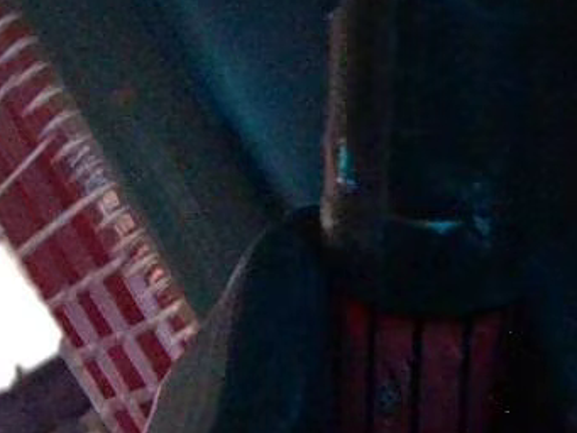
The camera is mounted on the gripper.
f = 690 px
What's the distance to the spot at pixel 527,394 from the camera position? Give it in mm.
65 millimeters.
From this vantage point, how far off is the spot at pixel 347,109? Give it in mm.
65 millimeters.
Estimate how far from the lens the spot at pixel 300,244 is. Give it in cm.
7.4 centimeters.
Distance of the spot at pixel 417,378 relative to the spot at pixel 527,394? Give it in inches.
0.4 inches.
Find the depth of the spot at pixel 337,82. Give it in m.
0.066 meters.
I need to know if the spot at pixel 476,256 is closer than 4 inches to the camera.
Yes.
